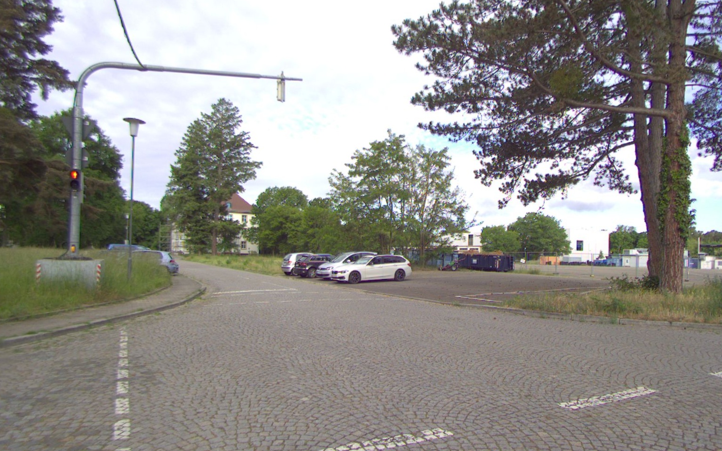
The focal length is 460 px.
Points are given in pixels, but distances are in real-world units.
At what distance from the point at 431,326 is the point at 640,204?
1152cm

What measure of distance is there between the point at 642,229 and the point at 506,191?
20.3 feet

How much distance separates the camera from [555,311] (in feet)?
39.3

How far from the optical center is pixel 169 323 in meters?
9.27

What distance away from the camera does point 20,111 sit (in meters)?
27.0

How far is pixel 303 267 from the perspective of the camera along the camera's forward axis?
2841 centimetres

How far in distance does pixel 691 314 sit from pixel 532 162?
36.0ft

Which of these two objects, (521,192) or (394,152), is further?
(394,152)

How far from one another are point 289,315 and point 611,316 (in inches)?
310

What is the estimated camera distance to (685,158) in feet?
47.8

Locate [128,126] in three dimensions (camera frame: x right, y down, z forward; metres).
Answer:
(-7.36, -3.00, 15.18)

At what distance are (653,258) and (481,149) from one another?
24.7 ft

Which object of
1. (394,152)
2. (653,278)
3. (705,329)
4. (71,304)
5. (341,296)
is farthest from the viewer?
(394,152)

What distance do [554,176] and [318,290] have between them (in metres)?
11.1

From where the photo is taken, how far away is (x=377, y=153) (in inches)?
1399

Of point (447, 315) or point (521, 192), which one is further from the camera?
point (521, 192)

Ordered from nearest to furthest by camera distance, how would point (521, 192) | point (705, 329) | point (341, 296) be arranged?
point (705, 329) → point (341, 296) → point (521, 192)

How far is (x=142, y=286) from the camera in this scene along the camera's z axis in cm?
1502

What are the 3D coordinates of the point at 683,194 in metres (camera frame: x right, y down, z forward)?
(10.48, -0.96, 14.66)

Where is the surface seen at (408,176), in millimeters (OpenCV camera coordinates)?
(3735, -3686, 36478)

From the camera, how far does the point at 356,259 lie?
24486 mm

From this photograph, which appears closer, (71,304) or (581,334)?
(581,334)

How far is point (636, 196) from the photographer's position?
1617 centimetres
